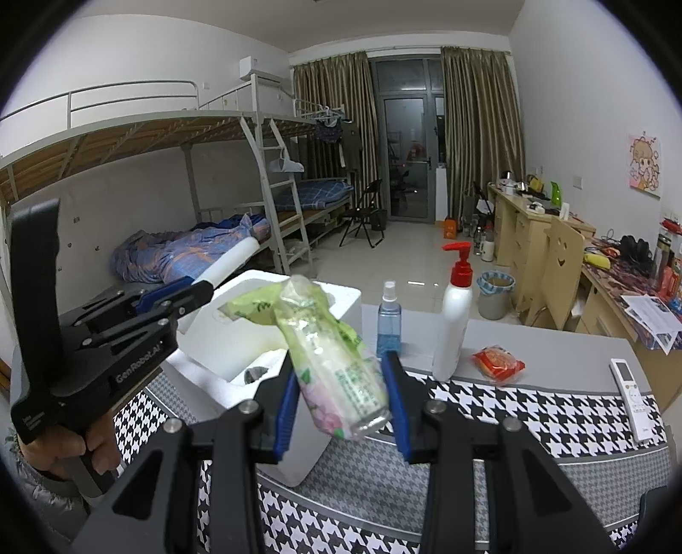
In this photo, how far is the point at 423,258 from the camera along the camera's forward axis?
8.593 feet

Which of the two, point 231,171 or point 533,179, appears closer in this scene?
point 533,179

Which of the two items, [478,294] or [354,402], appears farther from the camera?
[478,294]

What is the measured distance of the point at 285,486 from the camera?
0.230 metres

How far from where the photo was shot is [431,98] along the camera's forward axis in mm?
2834

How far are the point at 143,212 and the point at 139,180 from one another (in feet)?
0.985

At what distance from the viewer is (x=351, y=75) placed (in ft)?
9.421

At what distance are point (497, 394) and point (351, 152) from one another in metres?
3.584

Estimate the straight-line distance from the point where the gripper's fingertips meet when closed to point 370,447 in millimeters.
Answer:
212

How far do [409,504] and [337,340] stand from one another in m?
0.240

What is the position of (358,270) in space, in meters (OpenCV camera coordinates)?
(0.158, -0.189, 2.473)

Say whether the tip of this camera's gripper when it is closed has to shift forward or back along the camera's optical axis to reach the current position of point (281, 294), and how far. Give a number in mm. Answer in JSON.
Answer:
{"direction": "back", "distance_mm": 21}

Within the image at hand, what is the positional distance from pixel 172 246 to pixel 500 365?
5.682 ft

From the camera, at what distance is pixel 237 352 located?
327 millimetres

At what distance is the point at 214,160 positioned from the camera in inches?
94.16

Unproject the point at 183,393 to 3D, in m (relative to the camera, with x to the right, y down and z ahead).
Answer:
(-0.168, 0.110, 0.225)

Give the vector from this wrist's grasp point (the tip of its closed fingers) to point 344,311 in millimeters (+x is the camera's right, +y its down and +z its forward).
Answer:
(1, -16, 118)

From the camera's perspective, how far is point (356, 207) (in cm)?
381.2

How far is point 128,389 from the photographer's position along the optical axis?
0.089 m

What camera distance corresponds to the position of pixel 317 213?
2867 millimetres

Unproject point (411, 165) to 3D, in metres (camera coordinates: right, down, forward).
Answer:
(1.032, -1.859, 3.474)

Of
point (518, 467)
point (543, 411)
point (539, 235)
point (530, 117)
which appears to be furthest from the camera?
point (530, 117)

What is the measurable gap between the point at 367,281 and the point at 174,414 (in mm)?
2044

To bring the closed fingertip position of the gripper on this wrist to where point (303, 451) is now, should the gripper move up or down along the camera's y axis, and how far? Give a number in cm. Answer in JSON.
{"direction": "down", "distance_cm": 12.4}

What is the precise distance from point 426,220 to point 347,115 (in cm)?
200.0

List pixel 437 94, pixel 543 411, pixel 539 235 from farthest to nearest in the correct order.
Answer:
pixel 437 94 → pixel 539 235 → pixel 543 411

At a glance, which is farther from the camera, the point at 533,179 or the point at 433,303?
the point at 533,179
